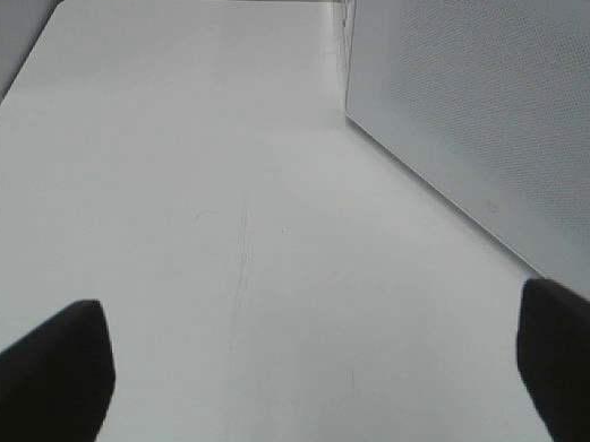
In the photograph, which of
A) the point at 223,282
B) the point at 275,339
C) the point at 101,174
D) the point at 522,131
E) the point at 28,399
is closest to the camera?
the point at 28,399

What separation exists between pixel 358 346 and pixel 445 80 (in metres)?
0.202

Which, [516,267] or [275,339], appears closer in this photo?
[275,339]

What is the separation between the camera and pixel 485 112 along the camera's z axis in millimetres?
386

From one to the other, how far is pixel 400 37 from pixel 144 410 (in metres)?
0.320

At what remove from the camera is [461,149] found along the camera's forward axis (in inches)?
16.74

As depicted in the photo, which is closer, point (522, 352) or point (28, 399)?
point (28, 399)

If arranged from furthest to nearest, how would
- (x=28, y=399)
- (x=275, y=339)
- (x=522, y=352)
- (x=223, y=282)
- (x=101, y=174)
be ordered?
1. (x=101, y=174)
2. (x=223, y=282)
3. (x=275, y=339)
4. (x=522, y=352)
5. (x=28, y=399)

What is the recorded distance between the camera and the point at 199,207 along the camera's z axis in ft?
1.553

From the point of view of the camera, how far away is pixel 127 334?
1.310 feet

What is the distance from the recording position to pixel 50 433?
0.325ft

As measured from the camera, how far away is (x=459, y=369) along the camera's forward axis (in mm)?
380

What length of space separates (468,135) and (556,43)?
0.345 ft

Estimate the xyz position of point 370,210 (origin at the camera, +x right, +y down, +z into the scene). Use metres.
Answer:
(0.064, -0.009, 0.470)

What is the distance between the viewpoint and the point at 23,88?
0.574m

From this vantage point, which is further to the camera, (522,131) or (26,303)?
(26,303)

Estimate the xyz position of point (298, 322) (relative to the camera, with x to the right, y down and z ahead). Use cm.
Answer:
(0.3, 7.3, 40.3)

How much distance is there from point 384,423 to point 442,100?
0.233 meters

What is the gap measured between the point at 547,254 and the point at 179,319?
0.269 m

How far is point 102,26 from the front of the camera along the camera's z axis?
2.132ft

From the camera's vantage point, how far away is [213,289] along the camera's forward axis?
1.383ft

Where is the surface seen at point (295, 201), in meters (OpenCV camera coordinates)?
(0.000, -0.016, 0.477)

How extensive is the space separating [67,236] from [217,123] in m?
0.173
